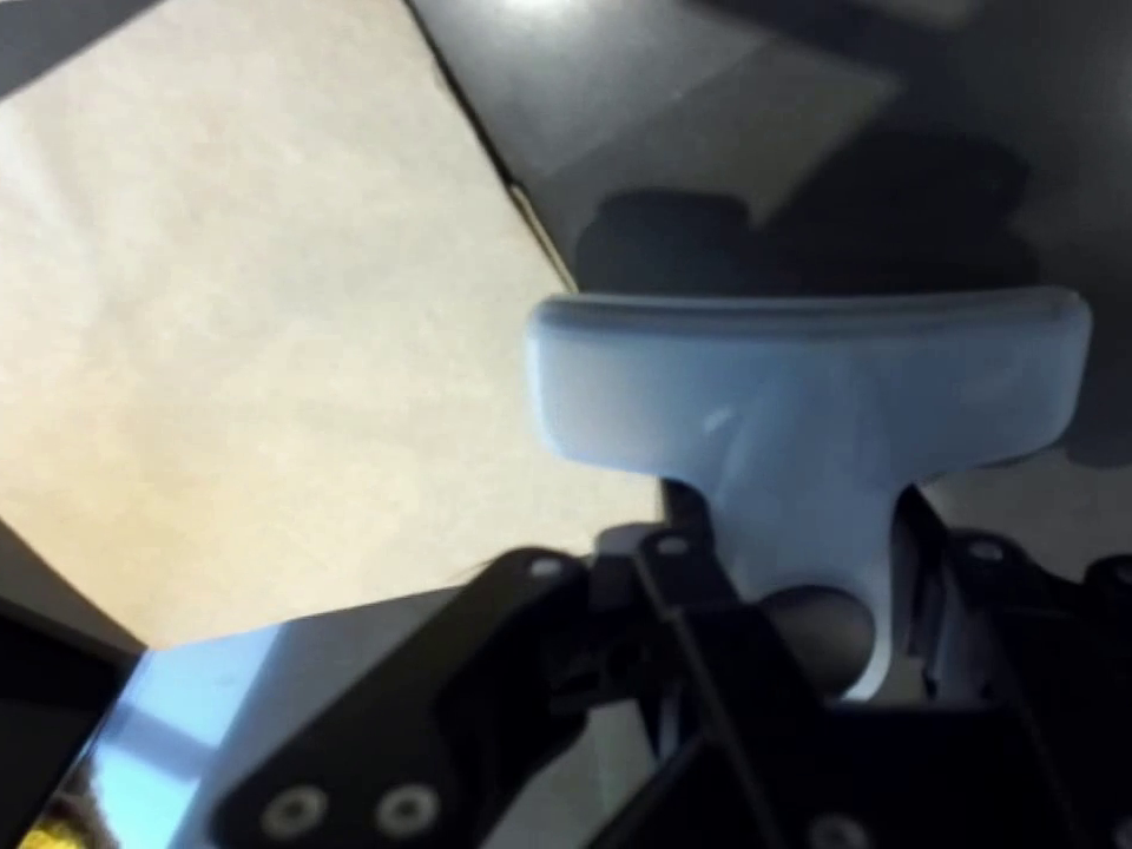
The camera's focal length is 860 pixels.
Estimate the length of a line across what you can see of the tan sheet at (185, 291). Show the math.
True span ≈ 13.5 cm
Endpoints: (60, 69), (360, 602)
Span in the image = √((360 - 60)² + (602 - 69)²) = 612 px
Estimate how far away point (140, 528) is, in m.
0.218
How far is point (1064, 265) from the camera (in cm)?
14.8
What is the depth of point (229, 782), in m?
0.300
